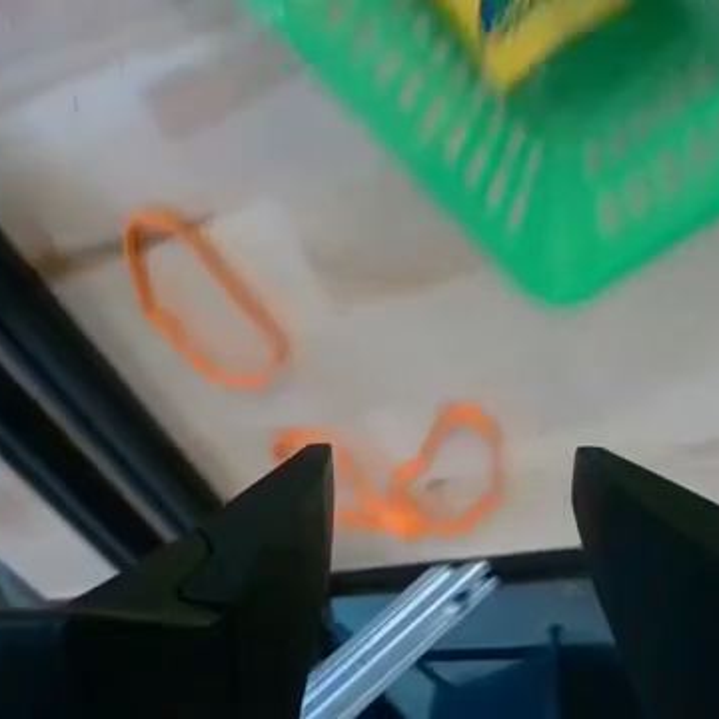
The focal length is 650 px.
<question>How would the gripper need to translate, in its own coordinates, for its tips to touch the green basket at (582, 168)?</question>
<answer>right by 3.5 cm, up by 4.7 cm, forward by 6.1 cm</answer>
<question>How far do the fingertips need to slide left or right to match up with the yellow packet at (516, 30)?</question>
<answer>right by 1.7 cm</answer>
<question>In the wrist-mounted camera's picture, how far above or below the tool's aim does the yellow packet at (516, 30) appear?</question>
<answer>up by 7.6 cm</answer>
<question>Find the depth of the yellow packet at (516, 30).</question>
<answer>13.9 cm</answer>
